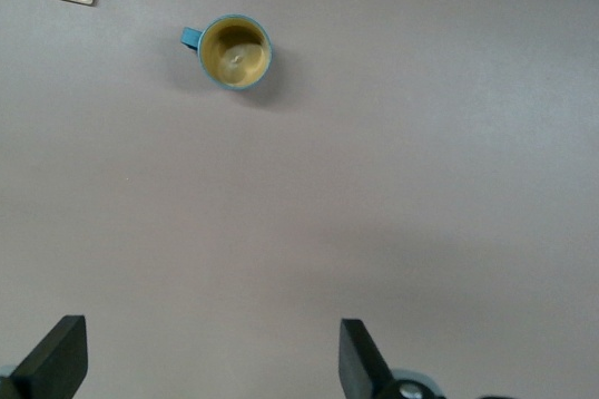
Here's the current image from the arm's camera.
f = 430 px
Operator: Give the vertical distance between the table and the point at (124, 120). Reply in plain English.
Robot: Relative to the table, the height of the point at (124, 120) is 0.0 cm.
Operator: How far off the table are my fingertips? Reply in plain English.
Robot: The tool tip's height over the table is 43.1 cm.
